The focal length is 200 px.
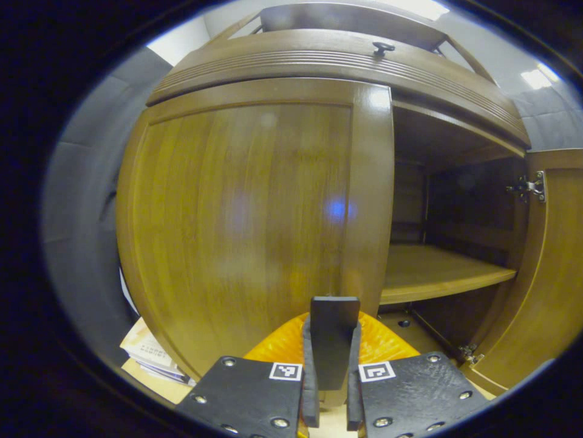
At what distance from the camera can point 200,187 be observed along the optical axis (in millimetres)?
148

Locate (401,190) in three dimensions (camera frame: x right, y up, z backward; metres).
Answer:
(0.302, 0.092, -0.470)

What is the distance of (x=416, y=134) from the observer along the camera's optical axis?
0.23 meters

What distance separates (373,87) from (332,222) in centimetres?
14.6

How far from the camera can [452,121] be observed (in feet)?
0.48

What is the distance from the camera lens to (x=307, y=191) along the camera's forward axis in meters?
0.14

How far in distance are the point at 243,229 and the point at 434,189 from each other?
51.3cm

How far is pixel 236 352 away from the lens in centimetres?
16.2

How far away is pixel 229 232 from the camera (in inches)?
5.87

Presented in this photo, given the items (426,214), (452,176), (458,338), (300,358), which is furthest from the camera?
(426,214)

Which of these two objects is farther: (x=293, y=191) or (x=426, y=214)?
(x=426, y=214)

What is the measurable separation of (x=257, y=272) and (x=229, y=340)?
0.11 metres

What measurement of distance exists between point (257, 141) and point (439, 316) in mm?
565

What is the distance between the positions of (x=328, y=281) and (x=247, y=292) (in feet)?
0.23

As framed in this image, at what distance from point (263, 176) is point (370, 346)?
0.485 feet

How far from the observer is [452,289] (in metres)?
0.15

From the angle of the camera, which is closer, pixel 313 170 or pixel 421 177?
pixel 313 170

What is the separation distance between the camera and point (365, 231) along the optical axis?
137 millimetres

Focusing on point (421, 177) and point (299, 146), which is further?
point (421, 177)

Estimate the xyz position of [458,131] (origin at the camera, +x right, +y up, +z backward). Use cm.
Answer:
(21.4, 13.9, -16.0)

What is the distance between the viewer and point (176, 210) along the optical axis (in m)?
0.15

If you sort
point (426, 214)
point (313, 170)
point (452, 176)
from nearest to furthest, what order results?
point (313, 170)
point (452, 176)
point (426, 214)

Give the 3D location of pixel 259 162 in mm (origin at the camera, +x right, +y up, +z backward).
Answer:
(-26, 49, -143)
